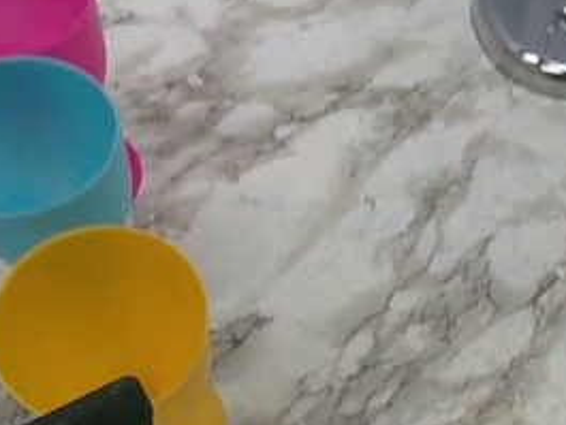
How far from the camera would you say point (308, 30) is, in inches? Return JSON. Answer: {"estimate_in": 24.7}
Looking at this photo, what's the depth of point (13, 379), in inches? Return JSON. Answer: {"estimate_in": 13.3}
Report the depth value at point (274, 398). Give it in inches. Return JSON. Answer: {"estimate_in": 19.3}
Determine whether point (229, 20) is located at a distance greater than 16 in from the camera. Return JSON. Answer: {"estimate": true}
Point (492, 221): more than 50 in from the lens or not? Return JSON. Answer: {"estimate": false}
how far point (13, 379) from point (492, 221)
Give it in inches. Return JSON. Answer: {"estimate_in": 12.7}
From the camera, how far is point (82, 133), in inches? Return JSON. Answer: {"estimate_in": 16.8}
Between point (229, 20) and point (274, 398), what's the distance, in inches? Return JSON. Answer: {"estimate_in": 11.2}
